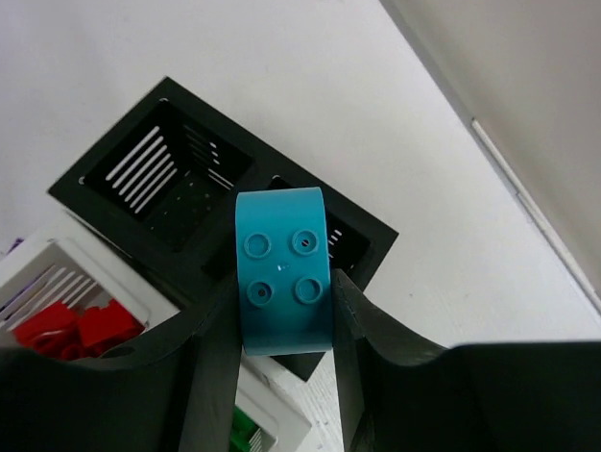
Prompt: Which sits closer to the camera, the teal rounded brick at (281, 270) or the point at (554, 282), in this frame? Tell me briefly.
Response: The teal rounded brick at (281, 270) is the nearer one.

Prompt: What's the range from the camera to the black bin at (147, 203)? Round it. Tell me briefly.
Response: Around 32 centimeters.

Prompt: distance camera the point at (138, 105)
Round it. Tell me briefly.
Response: 25 centimeters.

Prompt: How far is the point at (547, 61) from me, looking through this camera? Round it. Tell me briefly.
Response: Maybe 35 centimeters.

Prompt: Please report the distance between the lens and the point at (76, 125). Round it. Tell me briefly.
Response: About 38 centimeters.

